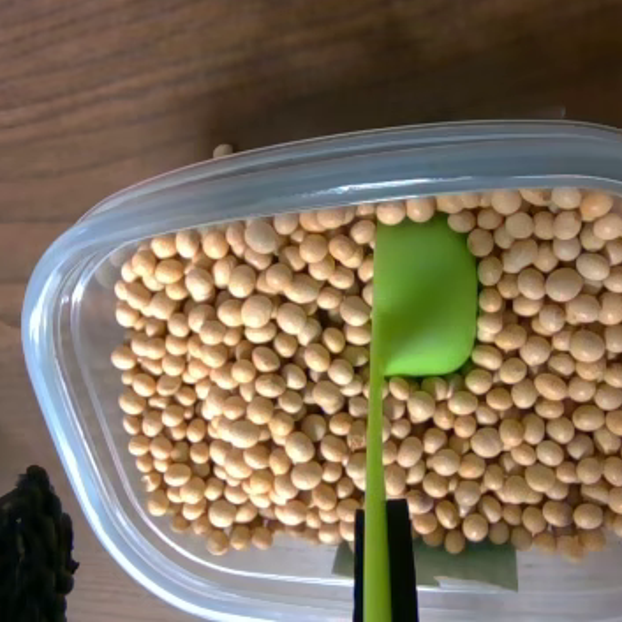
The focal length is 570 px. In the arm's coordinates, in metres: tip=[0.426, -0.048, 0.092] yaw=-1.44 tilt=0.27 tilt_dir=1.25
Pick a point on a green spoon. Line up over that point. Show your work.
Green spoon: pixel (423, 337)
Spot straight below the gripper: (380, 381)
Error right in the image: about 0.011 m
Error up in the image: about 0.014 m
Image right, in the arm's axes = (cos(yaw), sin(yaw)) = (cos(-1.44), sin(-1.44)) = (0.130, -0.991)
Image up, in the arm's axes = (-sin(yaw), cos(yaw)) = (0.991, 0.130)
Move = error right * image right + error up * image up = 0.011 * (0.130, -0.991) + 0.014 * (0.991, 0.130) = (0.015, -0.009) m
Target = tip + move = (0.426, -0.048) + (0.015, -0.009) = (0.441, -0.057) m
Distance to move = sqrt(0.015^2 + (-0.009)^2) = 0.017 m
Lined up before the move (within 0.02 m)? 0.017 < 0.02, so yes
